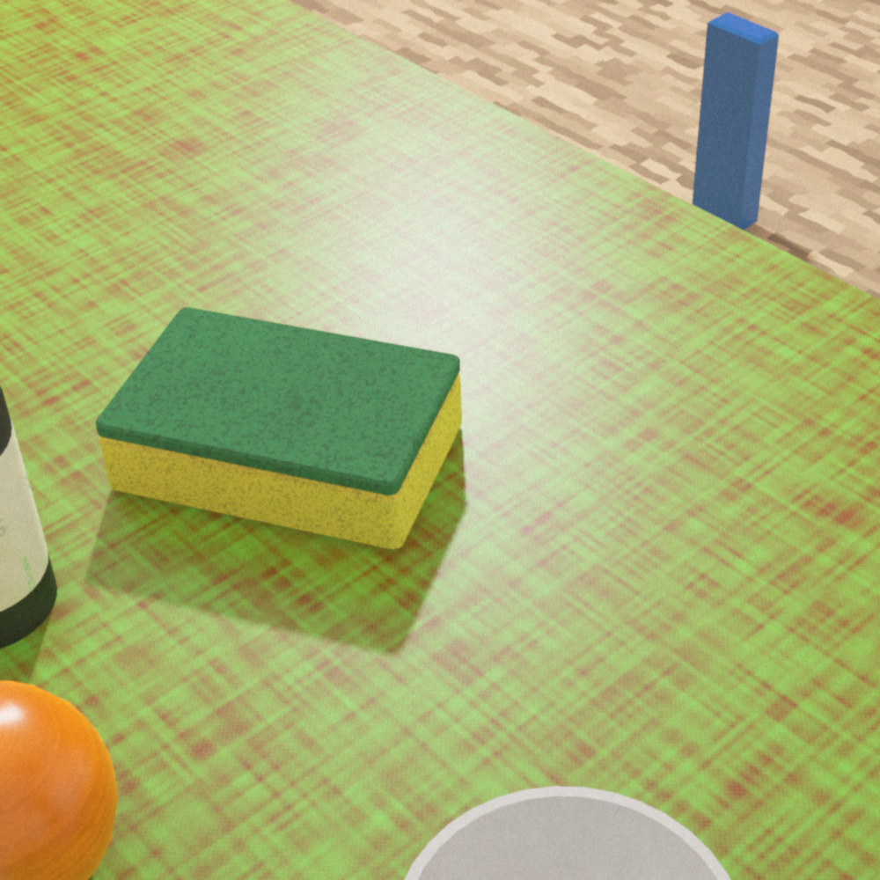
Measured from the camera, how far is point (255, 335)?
534 mm

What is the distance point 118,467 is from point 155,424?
0.02 m

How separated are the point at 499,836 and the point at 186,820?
87mm

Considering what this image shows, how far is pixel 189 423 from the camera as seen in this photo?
50.0cm

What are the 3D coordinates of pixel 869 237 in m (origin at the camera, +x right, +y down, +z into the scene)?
(0.491, -0.232, 1.786)

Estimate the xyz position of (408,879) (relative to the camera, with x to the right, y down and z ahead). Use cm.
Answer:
(-0.8, 10.8, 38.4)

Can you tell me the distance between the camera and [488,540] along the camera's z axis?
0.50m

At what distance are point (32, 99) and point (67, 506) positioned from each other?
28.5 centimetres

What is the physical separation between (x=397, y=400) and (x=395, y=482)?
38 mm

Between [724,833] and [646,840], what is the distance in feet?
0.09

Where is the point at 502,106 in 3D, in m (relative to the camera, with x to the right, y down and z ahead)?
(0.082, -0.435, 2.040)

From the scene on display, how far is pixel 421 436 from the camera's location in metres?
0.49

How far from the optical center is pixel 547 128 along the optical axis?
199.4 cm

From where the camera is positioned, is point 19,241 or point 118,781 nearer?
point 118,781

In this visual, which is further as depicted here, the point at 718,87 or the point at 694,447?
the point at 718,87

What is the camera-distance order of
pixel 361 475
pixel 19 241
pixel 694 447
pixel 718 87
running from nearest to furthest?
1. pixel 361 475
2. pixel 694 447
3. pixel 19 241
4. pixel 718 87

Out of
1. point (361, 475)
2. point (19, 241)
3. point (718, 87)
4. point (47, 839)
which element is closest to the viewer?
point (47, 839)

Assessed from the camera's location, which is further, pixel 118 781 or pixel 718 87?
pixel 718 87

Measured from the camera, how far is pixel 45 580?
0.47m

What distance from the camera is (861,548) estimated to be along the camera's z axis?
491 millimetres

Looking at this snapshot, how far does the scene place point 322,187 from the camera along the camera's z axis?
661 mm

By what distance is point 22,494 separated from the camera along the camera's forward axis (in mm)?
453

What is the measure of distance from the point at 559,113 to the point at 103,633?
1640 mm
